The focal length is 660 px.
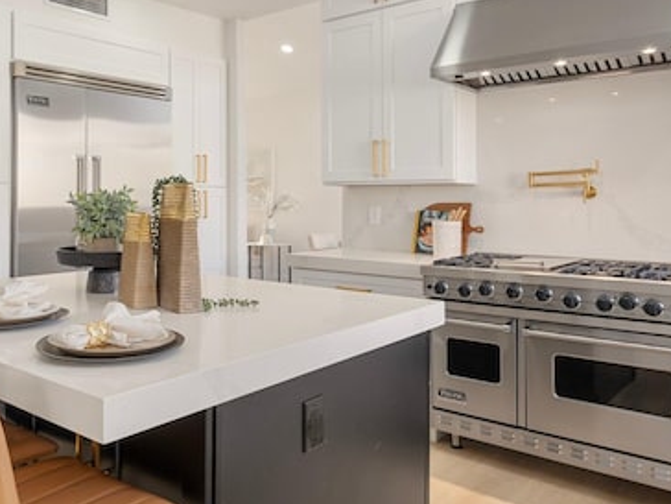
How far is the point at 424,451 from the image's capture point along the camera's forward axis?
6.86 feet

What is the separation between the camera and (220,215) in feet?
17.2

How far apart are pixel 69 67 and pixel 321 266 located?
2.06 m

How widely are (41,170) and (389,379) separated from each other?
2.88m

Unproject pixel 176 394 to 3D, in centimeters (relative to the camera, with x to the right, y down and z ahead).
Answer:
(-29, 25, 116)

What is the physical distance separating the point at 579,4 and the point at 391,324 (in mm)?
2191

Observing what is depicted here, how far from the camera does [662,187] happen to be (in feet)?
11.3

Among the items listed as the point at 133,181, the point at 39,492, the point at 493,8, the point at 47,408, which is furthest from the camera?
the point at 133,181

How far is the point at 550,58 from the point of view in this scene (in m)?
3.15

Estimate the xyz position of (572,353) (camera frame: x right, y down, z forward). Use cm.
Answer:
(101, 43, 305)

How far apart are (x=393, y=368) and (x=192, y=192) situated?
29.5 inches

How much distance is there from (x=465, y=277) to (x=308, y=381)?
6.10 ft

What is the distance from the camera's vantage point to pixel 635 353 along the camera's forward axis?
115 inches

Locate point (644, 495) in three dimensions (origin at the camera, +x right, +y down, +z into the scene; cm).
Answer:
(130, 104, 309)

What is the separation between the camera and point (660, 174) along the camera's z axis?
136 inches

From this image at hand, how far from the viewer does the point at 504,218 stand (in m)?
3.92

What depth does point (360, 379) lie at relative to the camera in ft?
5.78

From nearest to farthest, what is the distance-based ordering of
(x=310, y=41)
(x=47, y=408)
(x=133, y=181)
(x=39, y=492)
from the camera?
(x=47, y=408) → (x=39, y=492) → (x=133, y=181) → (x=310, y=41)

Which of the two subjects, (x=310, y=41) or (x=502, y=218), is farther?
(x=310, y=41)

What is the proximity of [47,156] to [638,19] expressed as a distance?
10.6 ft

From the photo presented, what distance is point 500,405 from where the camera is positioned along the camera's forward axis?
10.7 ft
